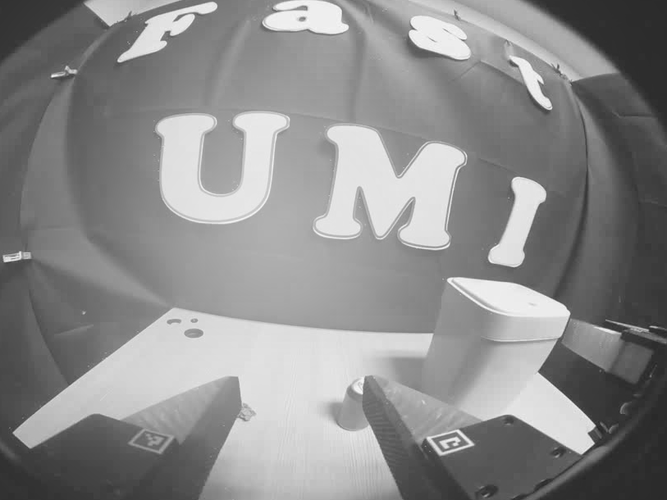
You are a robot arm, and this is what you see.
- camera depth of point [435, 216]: 607 mm.
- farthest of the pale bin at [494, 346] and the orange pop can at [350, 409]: The orange pop can.
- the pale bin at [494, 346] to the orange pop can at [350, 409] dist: 243 mm.
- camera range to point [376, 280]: 660 mm.
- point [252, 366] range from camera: 510 mm.
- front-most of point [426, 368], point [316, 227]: Point [426, 368].
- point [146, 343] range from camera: 488 mm.
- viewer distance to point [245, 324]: 701 mm.
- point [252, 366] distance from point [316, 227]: 391 mm.
